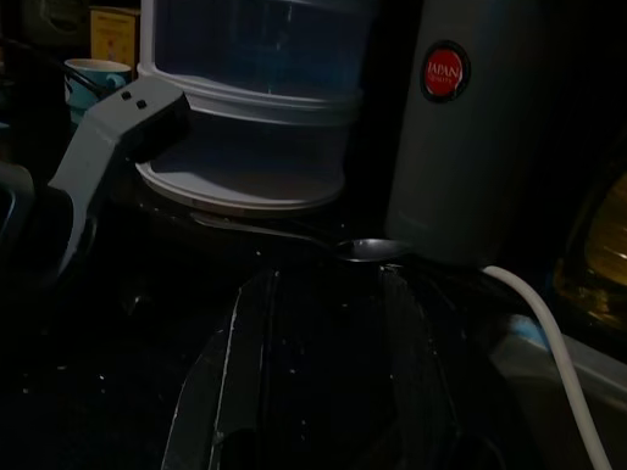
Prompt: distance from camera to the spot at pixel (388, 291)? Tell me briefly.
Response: The spot at pixel (388, 291) lies at roughly 0.108 metres from the camera.

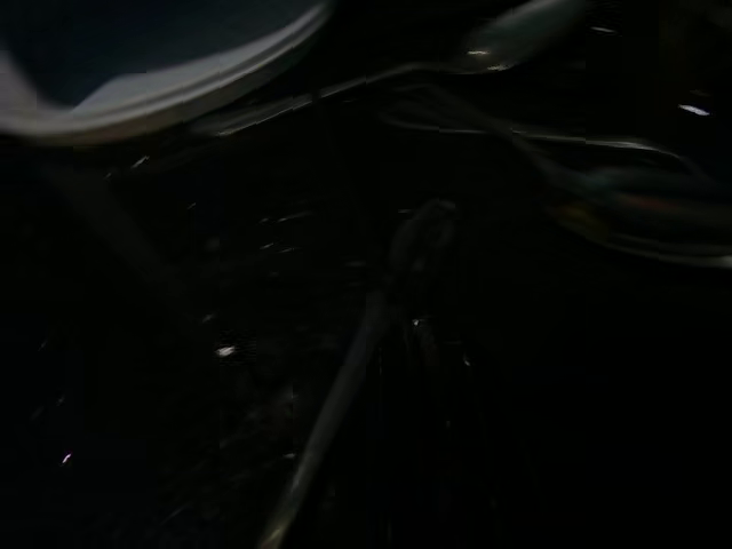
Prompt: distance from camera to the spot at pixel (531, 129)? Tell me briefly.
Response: The spot at pixel (531, 129) lies at roughly 0.179 metres from the camera.

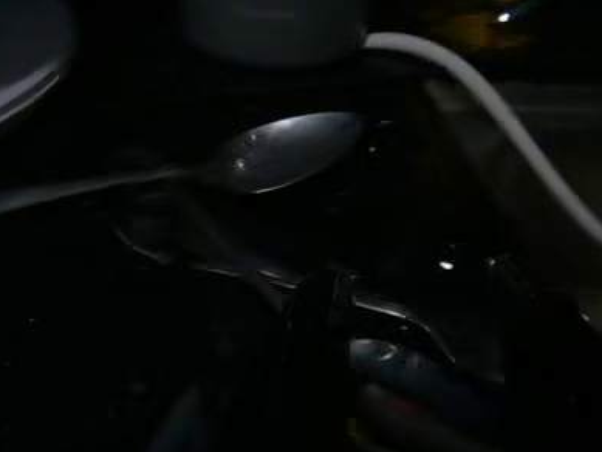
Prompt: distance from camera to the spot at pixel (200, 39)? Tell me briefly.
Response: The spot at pixel (200, 39) lies at roughly 0.330 metres from the camera.

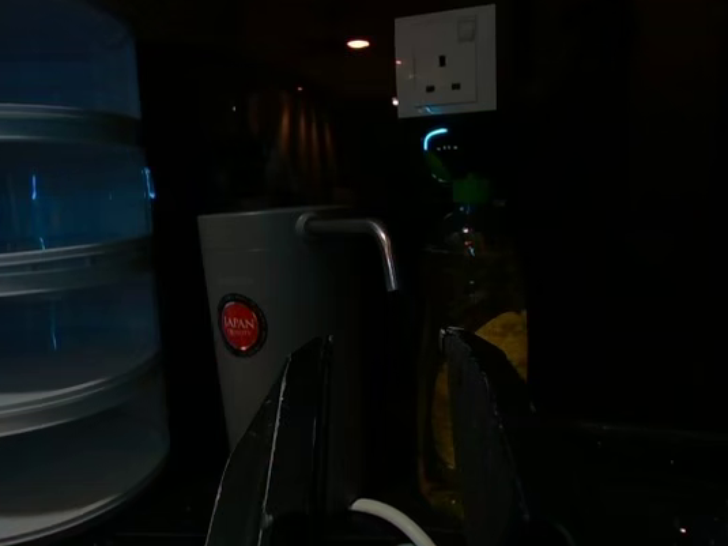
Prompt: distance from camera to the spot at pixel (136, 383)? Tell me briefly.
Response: The spot at pixel (136, 383) lies at roughly 0.429 metres from the camera.

